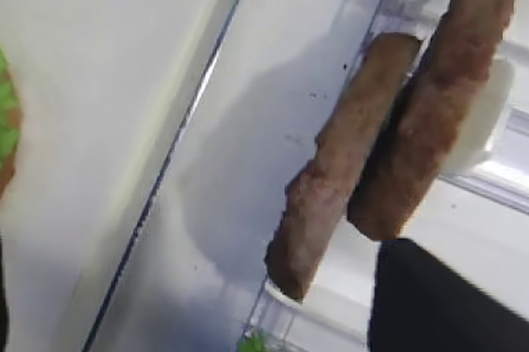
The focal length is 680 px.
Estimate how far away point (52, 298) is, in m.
0.282
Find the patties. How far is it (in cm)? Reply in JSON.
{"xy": [396, 137], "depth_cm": 17.8}
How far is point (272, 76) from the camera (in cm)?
28.0
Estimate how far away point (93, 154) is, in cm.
28.7
